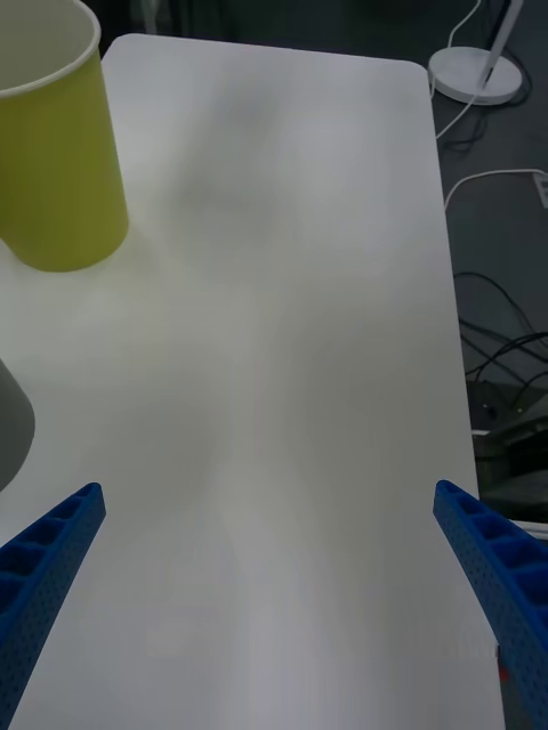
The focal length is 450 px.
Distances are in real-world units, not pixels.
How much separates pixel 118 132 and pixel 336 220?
0.39m

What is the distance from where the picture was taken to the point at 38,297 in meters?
0.55

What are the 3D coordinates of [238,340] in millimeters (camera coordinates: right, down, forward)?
(-40, -31, 523)

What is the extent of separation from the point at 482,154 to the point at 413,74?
1.50m

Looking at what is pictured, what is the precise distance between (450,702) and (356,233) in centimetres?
52.9

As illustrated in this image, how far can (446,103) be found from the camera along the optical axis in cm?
229.9

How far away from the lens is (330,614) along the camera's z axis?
0.38 m

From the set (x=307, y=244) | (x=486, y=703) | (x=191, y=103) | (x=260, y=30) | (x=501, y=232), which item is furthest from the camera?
(x=260, y=30)

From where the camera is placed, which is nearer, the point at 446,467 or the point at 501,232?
the point at 446,467

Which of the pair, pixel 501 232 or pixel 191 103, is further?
pixel 501 232

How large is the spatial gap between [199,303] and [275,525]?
275 mm

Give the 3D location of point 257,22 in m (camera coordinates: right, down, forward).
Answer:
(-0.088, -2.038, 2.618)

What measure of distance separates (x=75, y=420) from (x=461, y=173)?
211.2 centimetres

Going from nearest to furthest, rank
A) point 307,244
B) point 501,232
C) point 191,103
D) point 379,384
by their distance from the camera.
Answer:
point 379,384 < point 307,244 < point 191,103 < point 501,232

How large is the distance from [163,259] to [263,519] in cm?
35.3

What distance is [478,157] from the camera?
6.849ft

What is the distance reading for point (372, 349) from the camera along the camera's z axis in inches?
20.66

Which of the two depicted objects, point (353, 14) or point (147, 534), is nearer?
point (147, 534)

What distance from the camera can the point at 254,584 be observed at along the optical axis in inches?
15.39

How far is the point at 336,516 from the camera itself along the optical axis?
0.42 meters

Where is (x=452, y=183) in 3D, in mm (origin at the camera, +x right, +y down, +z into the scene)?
(806, -825, 1992)

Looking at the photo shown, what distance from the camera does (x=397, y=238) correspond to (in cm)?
62.3

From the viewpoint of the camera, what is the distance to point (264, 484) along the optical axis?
43.7cm
